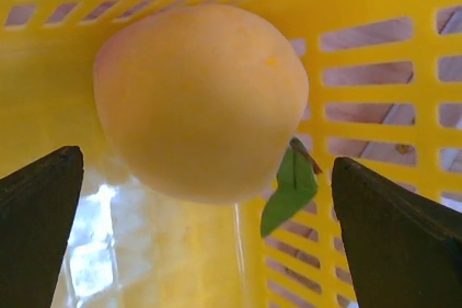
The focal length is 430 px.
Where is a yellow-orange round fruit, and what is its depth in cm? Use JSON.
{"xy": [201, 102], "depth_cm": 14.6}
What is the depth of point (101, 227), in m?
0.201
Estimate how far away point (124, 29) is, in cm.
17.4
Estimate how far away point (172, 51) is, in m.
0.149
